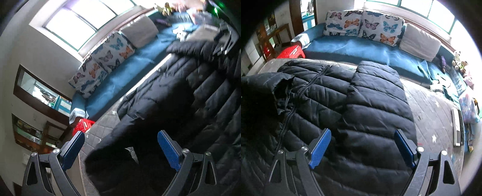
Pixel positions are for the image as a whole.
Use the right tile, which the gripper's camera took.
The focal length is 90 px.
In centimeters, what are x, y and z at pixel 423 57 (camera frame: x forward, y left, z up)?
(87.8, -78.2, 57.4)

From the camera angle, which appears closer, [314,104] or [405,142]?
[405,142]

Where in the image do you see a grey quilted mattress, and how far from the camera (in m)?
(435, 111), 0.220 m

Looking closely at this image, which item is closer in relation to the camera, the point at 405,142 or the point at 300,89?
the point at 405,142

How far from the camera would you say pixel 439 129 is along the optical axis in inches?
7.57

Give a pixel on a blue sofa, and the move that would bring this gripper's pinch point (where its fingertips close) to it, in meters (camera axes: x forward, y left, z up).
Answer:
(355, 45), offset (0.706, 0.074, 0.643)

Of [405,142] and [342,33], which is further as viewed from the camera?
[342,33]

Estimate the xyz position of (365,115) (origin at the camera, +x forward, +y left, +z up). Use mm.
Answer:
(139, -5, -20)

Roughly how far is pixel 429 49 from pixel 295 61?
1.304 metres

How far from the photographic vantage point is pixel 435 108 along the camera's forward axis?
22.5 centimetres

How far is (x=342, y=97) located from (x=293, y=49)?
3.062ft

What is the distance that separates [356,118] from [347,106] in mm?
28

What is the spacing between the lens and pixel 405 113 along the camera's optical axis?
0.155 m

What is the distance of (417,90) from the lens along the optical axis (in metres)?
0.249

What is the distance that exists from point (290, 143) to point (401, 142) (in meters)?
0.181

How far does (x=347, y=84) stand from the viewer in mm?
192

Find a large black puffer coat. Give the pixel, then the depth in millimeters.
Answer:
[361, 105], 150 millimeters

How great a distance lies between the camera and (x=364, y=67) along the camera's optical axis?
218mm

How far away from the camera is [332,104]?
16.4 cm
